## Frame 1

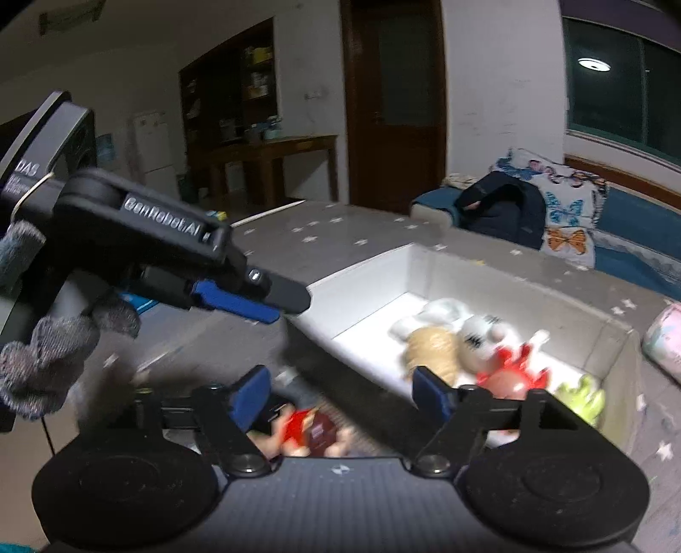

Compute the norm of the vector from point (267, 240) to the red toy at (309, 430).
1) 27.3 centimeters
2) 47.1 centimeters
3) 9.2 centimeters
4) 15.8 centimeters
2

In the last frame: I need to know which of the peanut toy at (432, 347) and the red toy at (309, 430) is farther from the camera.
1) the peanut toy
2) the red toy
1

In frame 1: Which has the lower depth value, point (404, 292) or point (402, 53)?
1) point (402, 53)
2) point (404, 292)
2

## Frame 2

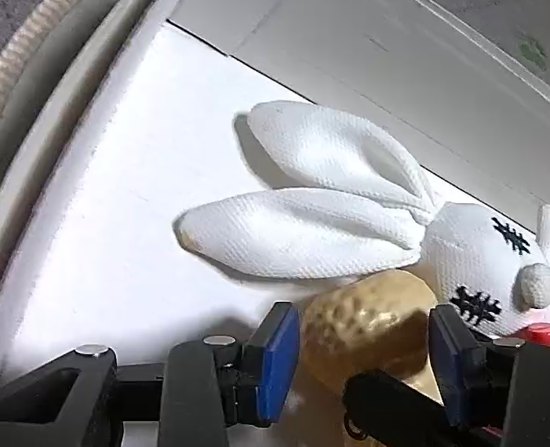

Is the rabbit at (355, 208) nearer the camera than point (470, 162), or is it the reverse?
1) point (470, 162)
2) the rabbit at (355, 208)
2

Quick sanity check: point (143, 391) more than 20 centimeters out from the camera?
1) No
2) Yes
1

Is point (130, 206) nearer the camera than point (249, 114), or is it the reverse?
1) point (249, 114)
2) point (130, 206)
2

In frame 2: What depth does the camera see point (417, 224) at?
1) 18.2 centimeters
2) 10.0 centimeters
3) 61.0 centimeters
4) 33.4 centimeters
1

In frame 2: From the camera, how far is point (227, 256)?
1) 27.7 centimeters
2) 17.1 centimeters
2

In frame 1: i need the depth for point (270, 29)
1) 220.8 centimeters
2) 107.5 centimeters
1

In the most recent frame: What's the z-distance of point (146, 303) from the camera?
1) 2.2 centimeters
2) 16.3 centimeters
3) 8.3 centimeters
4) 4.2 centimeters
2

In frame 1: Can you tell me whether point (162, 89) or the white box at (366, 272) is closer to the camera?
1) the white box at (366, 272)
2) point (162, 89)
1

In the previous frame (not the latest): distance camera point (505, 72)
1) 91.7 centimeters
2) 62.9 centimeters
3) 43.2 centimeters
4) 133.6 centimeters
4

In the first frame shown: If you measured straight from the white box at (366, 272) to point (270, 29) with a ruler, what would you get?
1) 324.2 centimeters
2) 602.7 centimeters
1

